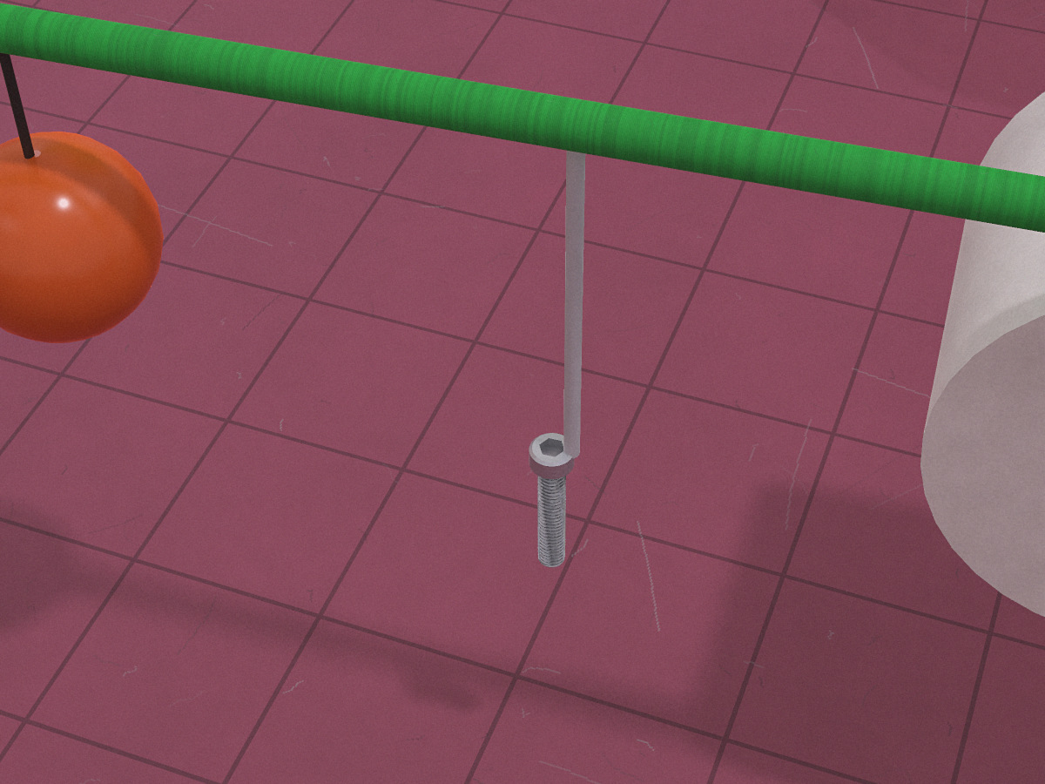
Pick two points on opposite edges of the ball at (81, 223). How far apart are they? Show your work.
Real size ≈ 4.1 cm
Endpoints: (81, 135), (81, 340)
Size in pixels = 340 - 135 = 205 px
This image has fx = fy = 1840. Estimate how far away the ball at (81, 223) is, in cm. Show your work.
Depth = focal length × real size / size in pixels = 1840 × 4.1 / 205 = 36.8 cm
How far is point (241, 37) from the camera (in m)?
0.657
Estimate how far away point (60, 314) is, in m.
0.360
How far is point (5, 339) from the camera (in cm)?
54.8
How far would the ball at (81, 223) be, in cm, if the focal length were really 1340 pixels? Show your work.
Depth = focal length × real size / size in pixels = 1340 × 4.1 / 205 = 26.8 cm
